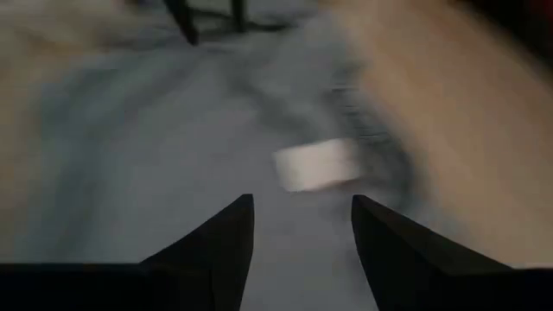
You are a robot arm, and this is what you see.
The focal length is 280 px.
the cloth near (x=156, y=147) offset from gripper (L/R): 0.11 m left
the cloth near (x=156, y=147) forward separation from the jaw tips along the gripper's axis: 0.12 m
